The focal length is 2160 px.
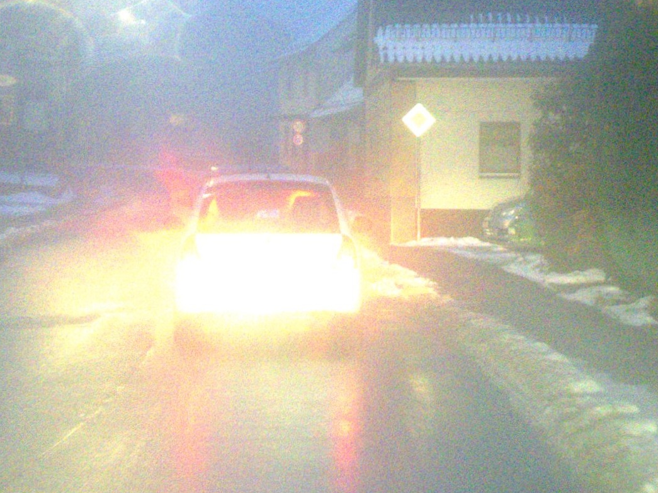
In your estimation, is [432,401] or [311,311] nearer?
[311,311]

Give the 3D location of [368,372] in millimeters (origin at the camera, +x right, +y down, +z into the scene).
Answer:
(313, 994, 17159)

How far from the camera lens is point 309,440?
17.1 metres

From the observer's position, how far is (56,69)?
5333 centimetres

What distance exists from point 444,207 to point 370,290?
20669 millimetres

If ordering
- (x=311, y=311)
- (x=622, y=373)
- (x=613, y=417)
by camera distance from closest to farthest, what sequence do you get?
(x=613, y=417), (x=622, y=373), (x=311, y=311)

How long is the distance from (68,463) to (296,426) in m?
6.16

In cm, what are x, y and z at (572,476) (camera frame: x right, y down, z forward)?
(119, 112, 1054)

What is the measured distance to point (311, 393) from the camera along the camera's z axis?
56.2 ft

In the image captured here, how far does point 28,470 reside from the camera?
35.0 ft

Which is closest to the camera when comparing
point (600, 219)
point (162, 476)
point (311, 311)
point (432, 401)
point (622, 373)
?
point (162, 476)

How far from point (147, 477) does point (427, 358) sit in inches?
1064

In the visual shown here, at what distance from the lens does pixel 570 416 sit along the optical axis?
12.5m

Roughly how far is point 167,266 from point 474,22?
21.3m

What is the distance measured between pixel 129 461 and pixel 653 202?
9.68 metres

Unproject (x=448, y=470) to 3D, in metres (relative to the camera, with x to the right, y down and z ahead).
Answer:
(2.05, 3.85, 37.35)

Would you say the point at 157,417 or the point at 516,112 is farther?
the point at 516,112

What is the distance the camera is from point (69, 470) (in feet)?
36.0

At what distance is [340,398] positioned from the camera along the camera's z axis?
673 inches

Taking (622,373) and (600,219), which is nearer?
(622,373)

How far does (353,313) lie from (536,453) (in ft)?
19.0

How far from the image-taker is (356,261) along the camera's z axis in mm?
17196

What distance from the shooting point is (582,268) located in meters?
25.8
